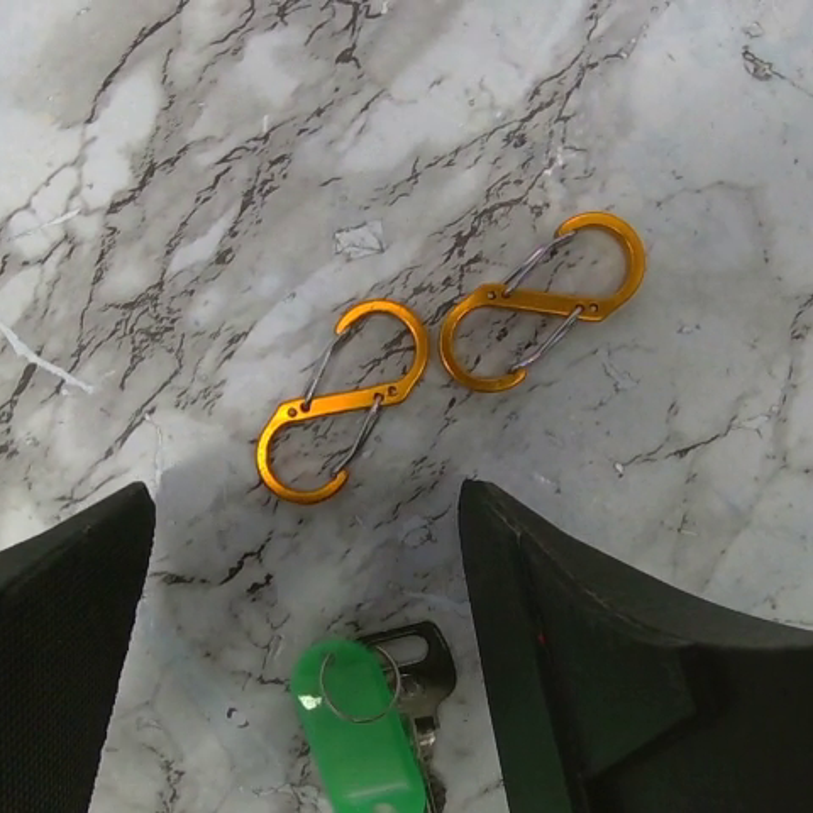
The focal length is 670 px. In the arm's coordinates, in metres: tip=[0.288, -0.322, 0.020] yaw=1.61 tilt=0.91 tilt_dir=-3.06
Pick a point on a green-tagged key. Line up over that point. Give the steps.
Green-tagged key: at (359, 744)
Where the gripper would land: (306, 497)
Offset right in the image ≈ 0.012 m
Offset up in the image ≈ -0.056 m
Image right, in the arm's axes = (cos(yaw), sin(yaw)) = (cos(1.61), sin(1.61)) = (-0.039, 0.999)
Image up, in the arm's axes = (-sin(yaw), cos(yaw)) = (-0.999, -0.039)
Move = offset right · image right + offset up · image up = 0.012 · (-0.039, 0.999) + (-0.056) · (-0.999, -0.039) = (0.055, 0.014) m
Goal = tip + move = (0.288, -0.322) + (0.055, 0.014) = (0.343, -0.308) m
Distance to move = √(0.055² + 0.014²) = 0.057 m
Already lined up (within 0.02 m)? 0.057 ≥ 0.02, so no
